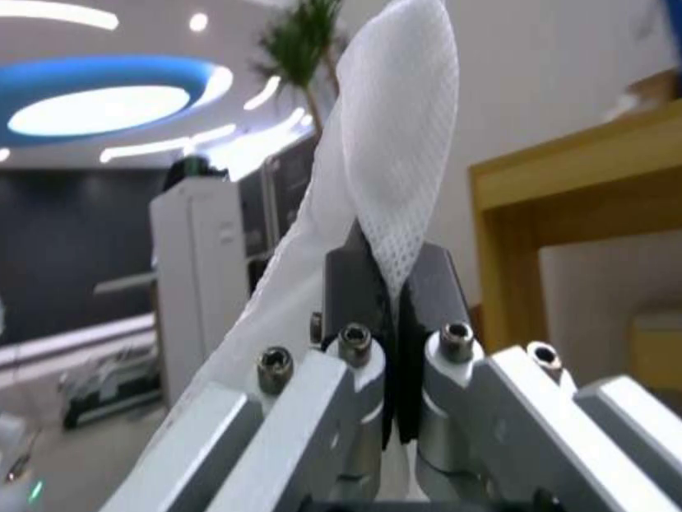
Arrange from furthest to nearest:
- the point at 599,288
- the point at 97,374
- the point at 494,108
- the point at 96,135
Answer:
the point at 96,135
the point at 97,374
the point at 494,108
the point at 599,288

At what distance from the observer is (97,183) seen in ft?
18.694

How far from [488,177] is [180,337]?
163.7 cm

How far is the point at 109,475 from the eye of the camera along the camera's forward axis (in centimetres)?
193.4

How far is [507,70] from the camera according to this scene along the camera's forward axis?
1514 millimetres

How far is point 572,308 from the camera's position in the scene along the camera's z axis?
4.670ft

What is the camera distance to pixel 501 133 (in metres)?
1.553

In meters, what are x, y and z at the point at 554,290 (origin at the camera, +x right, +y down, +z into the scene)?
(0.791, 0.094, 1.465)

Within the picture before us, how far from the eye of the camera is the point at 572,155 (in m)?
1.002

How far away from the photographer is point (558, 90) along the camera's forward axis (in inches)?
54.47

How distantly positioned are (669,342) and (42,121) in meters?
6.387

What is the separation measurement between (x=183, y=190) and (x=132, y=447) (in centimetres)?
113.7

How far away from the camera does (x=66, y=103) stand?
16.317 ft

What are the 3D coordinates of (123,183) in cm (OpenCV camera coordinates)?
(-316.7, -79.4, 581.6)

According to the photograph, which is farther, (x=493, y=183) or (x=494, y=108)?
(x=494, y=108)

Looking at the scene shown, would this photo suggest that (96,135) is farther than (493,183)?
Yes

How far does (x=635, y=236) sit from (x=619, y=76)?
38.6cm

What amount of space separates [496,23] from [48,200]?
237.26 inches

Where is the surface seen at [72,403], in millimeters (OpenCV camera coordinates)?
(-1752, 723, 2627)

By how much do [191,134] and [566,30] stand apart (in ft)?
18.288

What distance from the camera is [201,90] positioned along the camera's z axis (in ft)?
18.757

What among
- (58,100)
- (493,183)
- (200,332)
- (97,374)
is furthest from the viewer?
(58,100)

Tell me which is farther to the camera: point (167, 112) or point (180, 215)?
point (167, 112)
